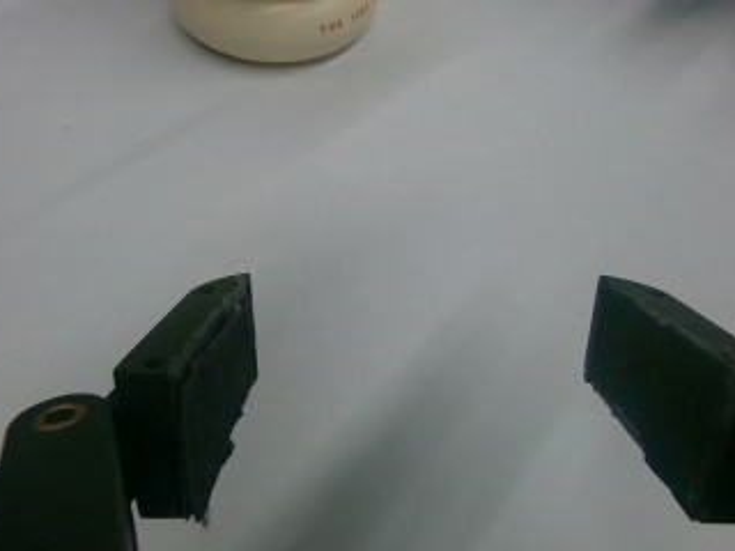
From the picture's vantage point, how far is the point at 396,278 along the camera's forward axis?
18.6 cm

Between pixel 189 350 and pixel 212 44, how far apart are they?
0.201m

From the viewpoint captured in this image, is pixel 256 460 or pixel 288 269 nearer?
pixel 256 460

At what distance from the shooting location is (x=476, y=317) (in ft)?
0.592

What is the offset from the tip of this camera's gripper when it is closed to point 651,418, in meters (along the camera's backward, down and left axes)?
(0.033, 0.016, -0.034)

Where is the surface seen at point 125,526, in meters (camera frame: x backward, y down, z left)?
(-0.051, 0.026, 0.025)

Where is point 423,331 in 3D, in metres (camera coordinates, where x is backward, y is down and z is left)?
(-0.176, 0.020, -0.020)

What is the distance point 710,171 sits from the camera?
9.18 inches

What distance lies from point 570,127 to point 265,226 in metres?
0.155

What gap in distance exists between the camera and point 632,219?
0.697 feet

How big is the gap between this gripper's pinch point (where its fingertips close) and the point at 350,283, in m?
0.073

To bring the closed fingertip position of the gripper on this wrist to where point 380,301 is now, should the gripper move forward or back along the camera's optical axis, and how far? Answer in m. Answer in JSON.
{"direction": "forward", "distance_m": 0.067}

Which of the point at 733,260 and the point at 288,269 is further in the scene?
the point at 733,260

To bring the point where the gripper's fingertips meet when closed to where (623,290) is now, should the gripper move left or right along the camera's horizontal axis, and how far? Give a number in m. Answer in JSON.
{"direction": "right", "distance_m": 0.033}

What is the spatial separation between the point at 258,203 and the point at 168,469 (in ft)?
0.461

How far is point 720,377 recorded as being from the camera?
2.65 inches

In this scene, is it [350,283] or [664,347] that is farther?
[350,283]

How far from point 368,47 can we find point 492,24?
7.7cm

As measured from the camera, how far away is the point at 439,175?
215 mm

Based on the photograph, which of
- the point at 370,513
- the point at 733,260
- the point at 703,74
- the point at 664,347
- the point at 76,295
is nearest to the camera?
the point at 664,347

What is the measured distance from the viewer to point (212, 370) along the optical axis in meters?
0.078

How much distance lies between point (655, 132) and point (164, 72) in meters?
0.239

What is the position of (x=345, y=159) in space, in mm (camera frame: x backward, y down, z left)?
(-214, -50, 9)

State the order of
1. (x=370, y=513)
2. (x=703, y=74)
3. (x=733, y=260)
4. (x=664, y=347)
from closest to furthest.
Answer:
(x=664, y=347) → (x=370, y=513) → (x=733, y=260) → (x=703, y=74)

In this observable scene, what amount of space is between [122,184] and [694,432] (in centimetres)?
20.0

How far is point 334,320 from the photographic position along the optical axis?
6.89 inches

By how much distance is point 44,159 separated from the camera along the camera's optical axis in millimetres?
200
